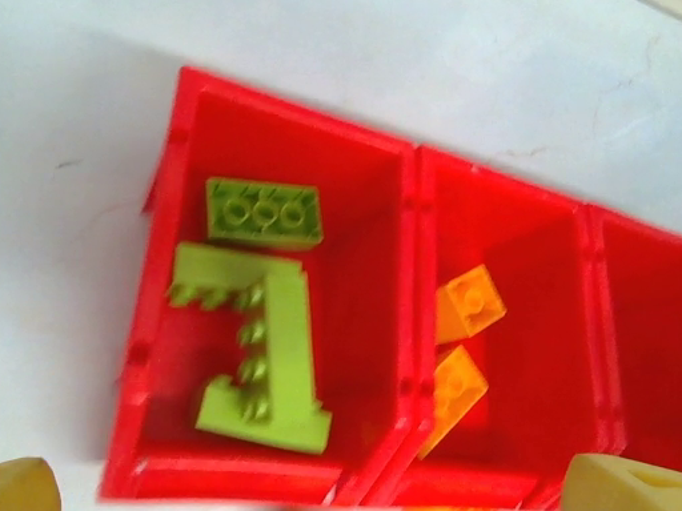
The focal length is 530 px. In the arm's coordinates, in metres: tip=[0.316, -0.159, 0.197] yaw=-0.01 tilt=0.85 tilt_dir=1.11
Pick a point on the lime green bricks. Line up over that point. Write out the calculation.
Lime green bricks: at (263, 210)
Going straight down, the gripper lands at: (162, 464)
Error right in the picture ≈ 0.050 m
Error up in the picture ≈ 0.131 m
Picture right, in the arm's axes = (cos(yaw), sin(yaw)) = (cos(-0.01), sin(-0.01)) = (1.000, -0.010)
Picture up, in the arm's axes = (-sin(yaw), cos(yaw)) = (0.010, 1.000)
Move = error right × picture right + error up × picture up = 0.050 × (1.000, -0.010) + 0.131 × (0.010, 1.000) = (0.051, 0.131) m
New position = tip + move = (0.316, -0.159) + (0.051, 0.131) = (0.367, -0.028) m
Length of the move = √(0.051² + 0.131²) = 0.141 m
Already lined up (within 0.02 m)? 0.141 ≥ 0.02, so no
